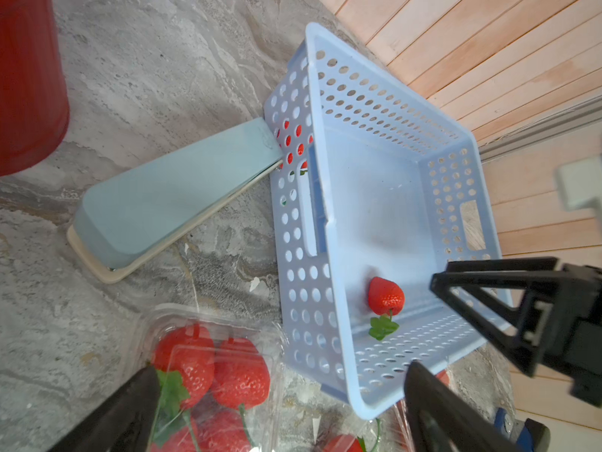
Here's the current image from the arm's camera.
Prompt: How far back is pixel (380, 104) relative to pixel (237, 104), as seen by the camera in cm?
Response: 4.9 centimeters.

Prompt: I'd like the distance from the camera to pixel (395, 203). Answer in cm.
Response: 37.4 centimeters.

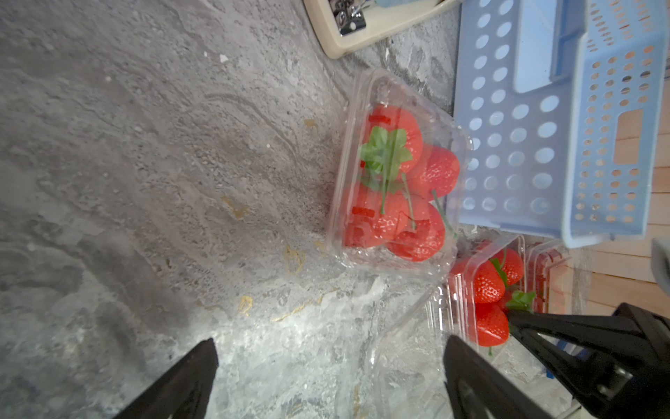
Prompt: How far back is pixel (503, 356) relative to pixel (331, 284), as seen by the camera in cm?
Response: 14.3 centimeters.

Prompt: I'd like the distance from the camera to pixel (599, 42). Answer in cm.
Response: 32.1 centimeters.

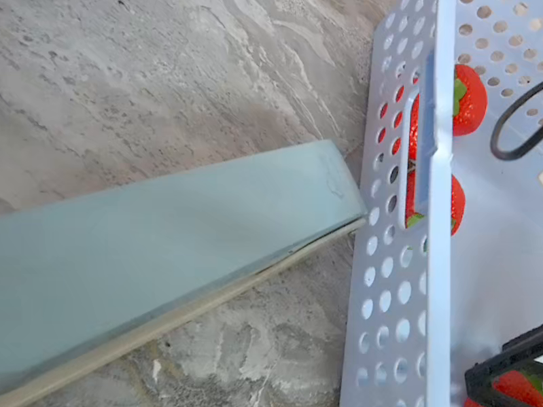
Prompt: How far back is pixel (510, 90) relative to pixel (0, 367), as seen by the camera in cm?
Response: 19.9 centimeters.

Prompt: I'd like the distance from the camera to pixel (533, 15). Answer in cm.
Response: 26.9 centimeters.

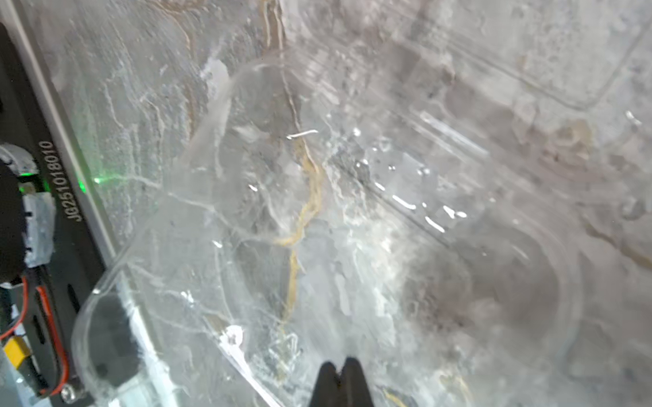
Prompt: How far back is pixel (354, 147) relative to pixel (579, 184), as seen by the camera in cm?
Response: 2.8 centimeters.

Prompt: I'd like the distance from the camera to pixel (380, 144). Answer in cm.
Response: 11.9 centimeters.

